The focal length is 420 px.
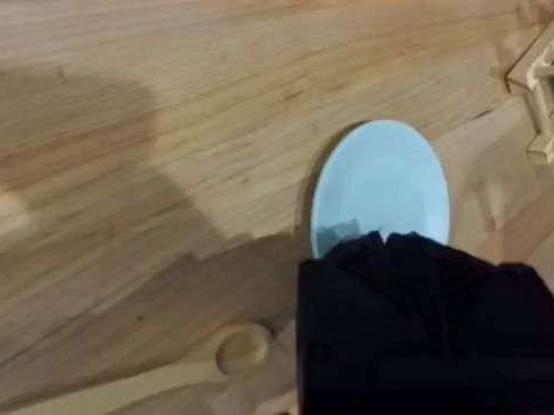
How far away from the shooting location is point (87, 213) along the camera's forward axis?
15.6 centimetres

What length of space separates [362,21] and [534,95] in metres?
0.192

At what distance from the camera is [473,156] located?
0.303 meters

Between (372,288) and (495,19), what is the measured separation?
10.53 inches

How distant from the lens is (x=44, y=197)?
0.148m

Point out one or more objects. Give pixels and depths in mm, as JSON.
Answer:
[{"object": "wooden spoon", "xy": [172, 371], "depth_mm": 173}]

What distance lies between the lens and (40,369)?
0.149 meters

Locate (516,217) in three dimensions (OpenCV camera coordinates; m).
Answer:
(0.199, 0.008, 0.343)

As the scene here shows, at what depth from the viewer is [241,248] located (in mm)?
194

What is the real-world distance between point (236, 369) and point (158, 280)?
5.6 cm

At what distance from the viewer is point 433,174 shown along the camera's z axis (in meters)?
0.262

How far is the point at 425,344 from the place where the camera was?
12.8cm

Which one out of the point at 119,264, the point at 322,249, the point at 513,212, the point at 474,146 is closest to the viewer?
the point at 119,264

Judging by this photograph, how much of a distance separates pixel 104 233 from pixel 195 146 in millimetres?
51

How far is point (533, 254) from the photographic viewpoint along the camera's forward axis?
364 mm

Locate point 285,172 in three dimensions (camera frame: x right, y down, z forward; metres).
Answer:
(0.004, -0.017, 0.206)

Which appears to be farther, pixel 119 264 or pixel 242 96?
pixel 242 96

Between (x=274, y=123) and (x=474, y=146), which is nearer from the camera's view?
(x=274, y=123)
